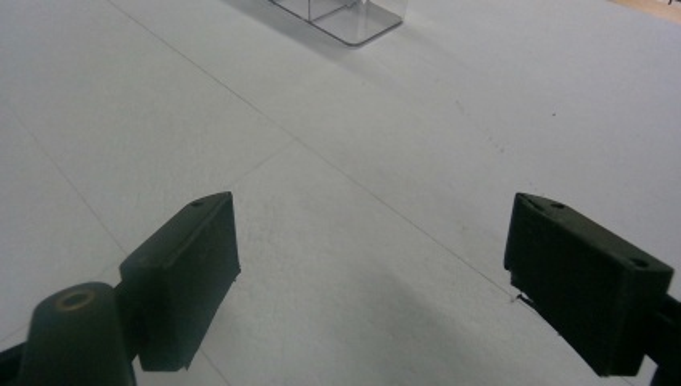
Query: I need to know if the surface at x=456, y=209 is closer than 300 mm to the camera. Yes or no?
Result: Yes.
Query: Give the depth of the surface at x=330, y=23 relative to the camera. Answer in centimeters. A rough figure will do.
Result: It's about 25 cm away.
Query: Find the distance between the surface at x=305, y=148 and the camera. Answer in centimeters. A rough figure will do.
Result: It's roughly 18 cm from the lens.
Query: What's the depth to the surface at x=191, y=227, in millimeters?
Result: It's 77 mm away.
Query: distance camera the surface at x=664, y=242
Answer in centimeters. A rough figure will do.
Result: 16 cm, roughly.
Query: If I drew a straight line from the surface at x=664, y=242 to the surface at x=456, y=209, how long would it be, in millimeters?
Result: That's roughly 94 mm.
